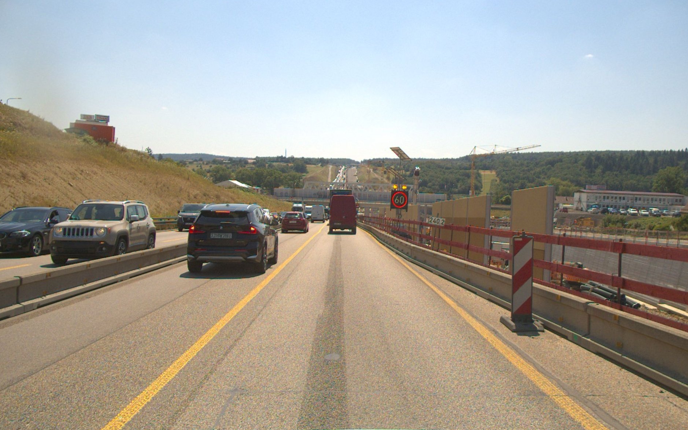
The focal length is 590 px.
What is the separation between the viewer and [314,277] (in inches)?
537

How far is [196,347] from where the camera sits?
655 centimetres

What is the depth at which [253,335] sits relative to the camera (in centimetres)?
727

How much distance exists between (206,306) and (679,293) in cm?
670

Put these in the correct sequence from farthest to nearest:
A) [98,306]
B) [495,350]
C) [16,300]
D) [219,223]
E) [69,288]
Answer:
[219,223], [69,288], [98,306], [16,300], [495,350]

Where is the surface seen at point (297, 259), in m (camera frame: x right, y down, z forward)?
(-1.45, 1.34, 18.54)

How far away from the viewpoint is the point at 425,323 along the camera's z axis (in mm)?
8312

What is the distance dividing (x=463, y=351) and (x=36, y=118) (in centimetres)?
7889

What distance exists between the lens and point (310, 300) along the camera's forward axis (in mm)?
10144

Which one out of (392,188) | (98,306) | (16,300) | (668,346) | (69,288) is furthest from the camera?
(392,188)

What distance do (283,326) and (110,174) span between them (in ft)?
184

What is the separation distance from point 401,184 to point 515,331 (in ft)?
130

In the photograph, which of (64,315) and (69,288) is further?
(69,288)

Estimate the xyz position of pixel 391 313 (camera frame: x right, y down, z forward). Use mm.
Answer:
(732, 1433, 9075)

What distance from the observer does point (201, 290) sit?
37.3 ft

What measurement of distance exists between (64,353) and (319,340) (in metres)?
2.76

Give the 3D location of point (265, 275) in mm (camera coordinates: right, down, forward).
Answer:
(-1843, 1363, 14001)

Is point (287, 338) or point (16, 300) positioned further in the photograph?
point (16, 300)

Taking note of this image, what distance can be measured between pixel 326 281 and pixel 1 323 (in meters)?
6.60

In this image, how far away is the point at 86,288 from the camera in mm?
10670

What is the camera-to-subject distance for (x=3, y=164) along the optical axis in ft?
128

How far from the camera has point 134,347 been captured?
655 centimetres

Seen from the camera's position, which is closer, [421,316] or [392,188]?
[421,316]
